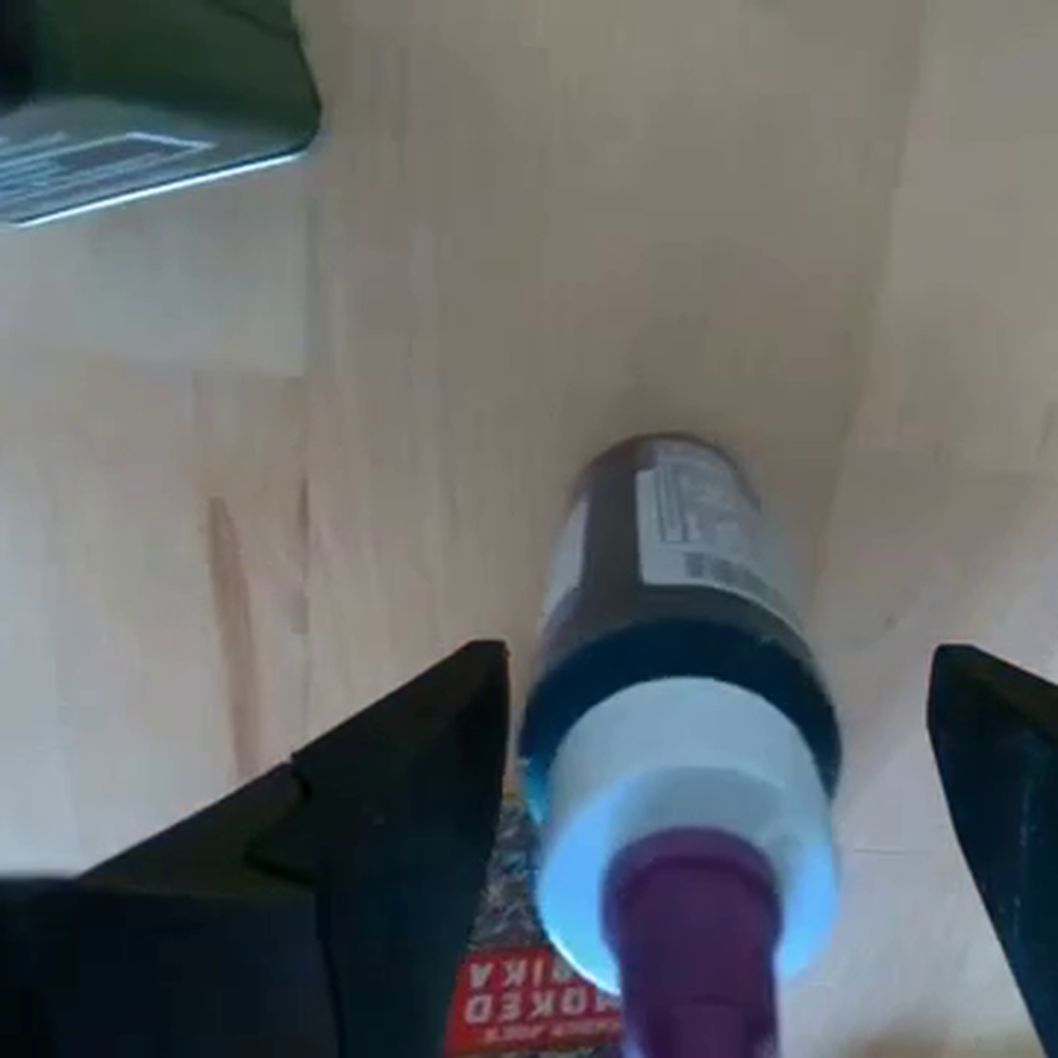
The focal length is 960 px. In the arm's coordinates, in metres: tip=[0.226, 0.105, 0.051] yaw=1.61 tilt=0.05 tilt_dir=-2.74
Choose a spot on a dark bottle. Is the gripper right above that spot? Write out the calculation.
Dark bottle: pixel (659, 574)
Where the gripper would land: (734, 687)
Gap right in the image ≈ -0.008 m
Gap up in the image ≈ 0.013 m
Image right, in the arm's axes = (cos(yaw), sin(yaw)) = (cos(1.61), sin(1.61)) = (-0.039, 0.999)
Image up, in the arm's axes = (-sin(yaw), cos(yaw)) = (-0.999, -0.039)
Move = gap right * image right + gap up * image up = -0.008 * (-0.039, 0.999) + 0.013 * (-0.999, -0.039) = (-0.013, -0.008) m
Target = tip + move = (0.226, 0.105) + (-0.013, -0.008) = (0.213, 0.097) m
Distance to move = sqrt((-0.013)^2 + (-0.008)^2) = 0.015 m
Lined up (within 0.02 m)? 0.015 < 0.02, so yes
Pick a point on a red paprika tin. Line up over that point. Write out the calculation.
Red paprika tin: pixel (512, 985)
Where the gripper would land: (734, 687)
Gap right in the image ≈ -0.030 m
Gap up in the image ≈ -0.061 m
Image right, in the arm's axes = (cos(yaw), sin(yaw)) = (cos(1.61), sin(1.61)) = (-0.039, 0.999)
Image up, in the arm's axes = (-sin(yaw), cos(yaw)) = (-0.999, -0.039)
Move = gap right * image right + gap up * image up = -0.030 * (-0.039, 0.999) + (-0.061) * (-0.999, -0.039) = (0.062, -0.028) m
Target = tip + move = (0.226, 0.105) + (0.062, -0.028) = (0.288, 0.077) m
Distance to move = sqrt(0.062^2 + (-0.028)^2) = 0.068 m
Lined up already (within 0.02 m)? 0.068 >= 0.02, so no
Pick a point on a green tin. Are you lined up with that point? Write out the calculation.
Green tin: pixel (1, 121)
Where the gripper would land: (734, 687)
Gap right in the image ≈ -0.068 m
Gap up in the image ≈ 0.060 m
Image right, in the arm's axes = (cos(yaw), sin(yaw)) = (cos(1.61), sin(1.61)) = (-0.039, 0.999)
Image up, in the arm's axes = (-sin(yaw), cos(yaw)) = (-0.999, -0.039)
Move = gap right * image right + gap up * image up = -0.068 * (-0.039, 0.999) + 0.060 * (-0.999, -0.039) = (-0.057, -0.070) m
Target = tip + move = (0.226, 0.105) + (-0.057, -0.070) = (0.169, 0.035) m
Distance to move = sqrt((-0.057)^2 + (-0.070)^2) = 0.090 m
Lined up (within 0.02 m)? 0.090 >= 0.02, so no
